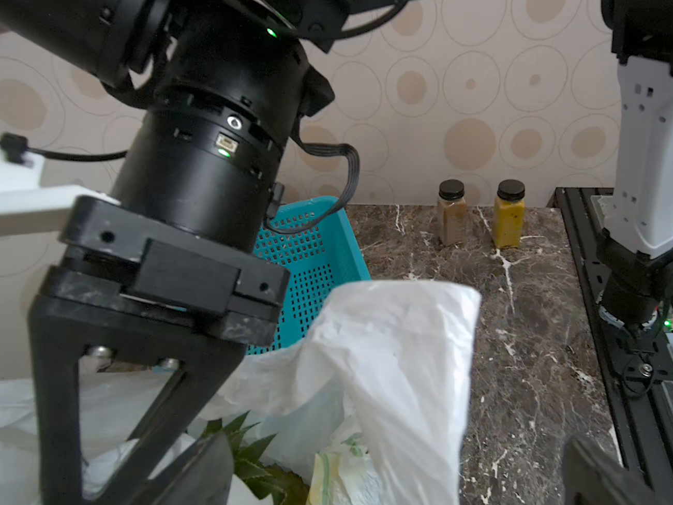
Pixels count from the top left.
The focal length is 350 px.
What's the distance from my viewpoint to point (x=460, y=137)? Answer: The depth is 68.3 cm.
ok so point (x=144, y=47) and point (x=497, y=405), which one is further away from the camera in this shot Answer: point (x=497, y=405)
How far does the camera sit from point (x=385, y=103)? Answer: Depth: 69.9 cm.
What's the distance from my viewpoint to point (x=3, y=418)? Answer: About 14.8 cm.
